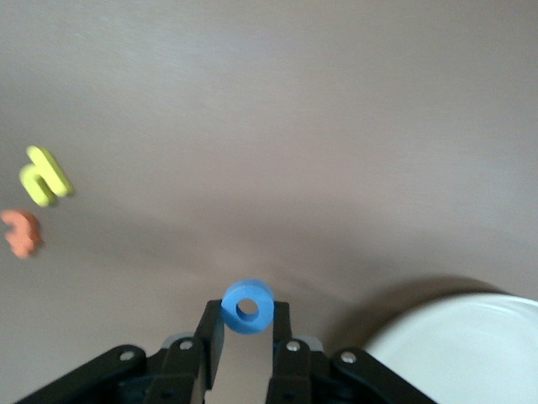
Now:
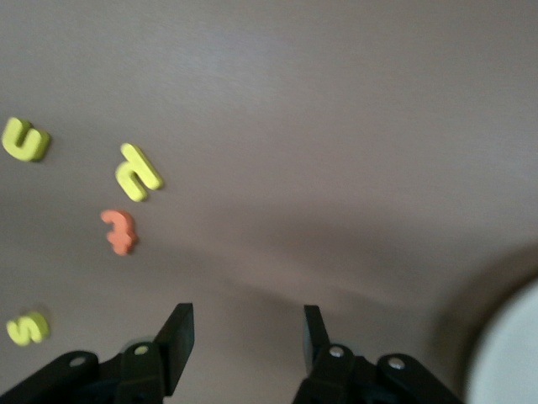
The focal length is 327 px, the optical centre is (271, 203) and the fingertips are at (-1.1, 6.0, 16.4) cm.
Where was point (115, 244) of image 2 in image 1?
[16, 246]
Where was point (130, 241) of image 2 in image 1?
[33, 244]
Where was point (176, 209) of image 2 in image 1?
[83, 216]
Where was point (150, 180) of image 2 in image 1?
[57, 186]
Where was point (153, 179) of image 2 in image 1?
[61, 186]
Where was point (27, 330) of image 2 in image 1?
out of view
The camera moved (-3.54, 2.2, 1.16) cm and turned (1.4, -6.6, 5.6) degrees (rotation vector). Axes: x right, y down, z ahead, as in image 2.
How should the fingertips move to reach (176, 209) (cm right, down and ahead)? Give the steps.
Same point in image 1: (83, 216)
Lens distortion: small
Corrected for the turn = (83, 216) rotated by (-1.4, 6.6, -5.6) degrees = (132, 239)
Shift in x = 132 - 176 = -44 px
Pixels from centre = 132 - 271 = -139 px
Depth = (focal length * move right - pixels from centre * move ahead) / shift = (327 * (-3.54) - (-139) * 1.16) / (-44) = (-1157.58 - (-161.24)) / (-44) = -996.34 / (-44) = 22.6 cm
Right of the camera = (x - centre x) * depth / focal length = (176 - 271) * 22.6 / 327 = -6.6 cm
Down from the camera = (y - centre y) * depth / focal length = (209 - 203) * 22.6 / 327 = 0.4 cm
Offset = (right, down, depth) - fingertips = (-6.6, 0.4, 22.6) - (-1.1, 6.0, 16.4) = (-5.5, -5.6, 6.2) cm
Would the fingertips close on that exact spot? no
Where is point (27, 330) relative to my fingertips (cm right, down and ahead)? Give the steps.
Same point in image 1: out of view, so can't triangulate
Depth: about 23.7 cm
Right of the camera: about -17.9 cm
Down from the camera: about 9.3 cm
Offset = (right, down, depth) - fingertips = (-17.9, 9.3, 23.7) - (-1.1, 6.0, 16.4) = (-16.8, 3.3, 7.3) cm
Would the fingertips close on that exact spot? no
